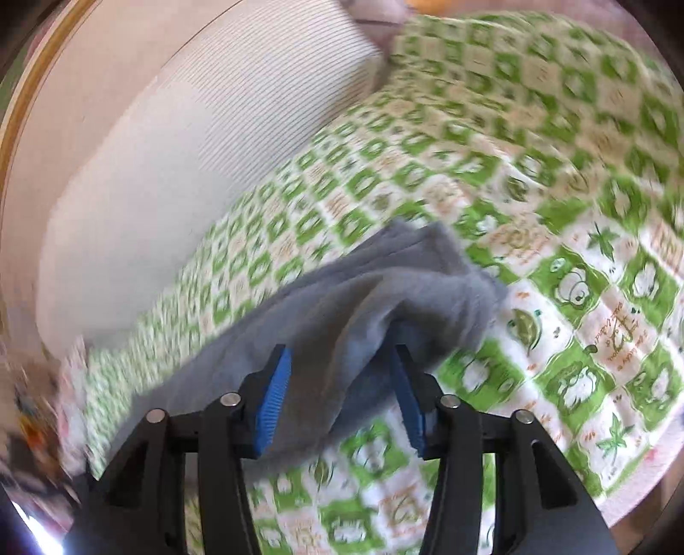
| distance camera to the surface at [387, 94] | 335 mm. |
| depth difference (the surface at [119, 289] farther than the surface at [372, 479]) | 406 mm. |
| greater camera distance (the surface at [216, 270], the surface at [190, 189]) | The surface at [190, 189]. |
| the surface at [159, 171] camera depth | 416 mm. |
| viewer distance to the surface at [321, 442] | 151 mm. |
